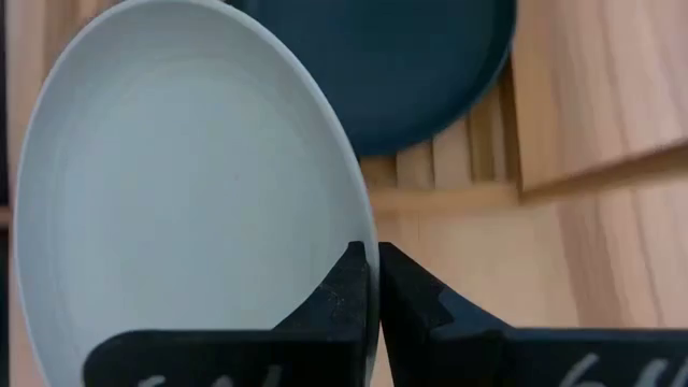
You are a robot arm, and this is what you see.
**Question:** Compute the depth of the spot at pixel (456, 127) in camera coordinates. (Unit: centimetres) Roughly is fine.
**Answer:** 25 cm

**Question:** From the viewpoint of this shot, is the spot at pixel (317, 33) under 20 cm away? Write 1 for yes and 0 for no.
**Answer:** 0

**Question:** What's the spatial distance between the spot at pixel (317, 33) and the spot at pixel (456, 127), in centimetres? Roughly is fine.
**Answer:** 13 cm

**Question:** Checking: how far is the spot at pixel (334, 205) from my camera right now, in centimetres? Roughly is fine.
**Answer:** 12 cm

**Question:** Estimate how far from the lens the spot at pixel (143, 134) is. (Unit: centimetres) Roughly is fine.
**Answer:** 16 cm

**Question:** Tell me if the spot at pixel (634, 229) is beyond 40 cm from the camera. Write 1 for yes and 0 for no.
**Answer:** 0

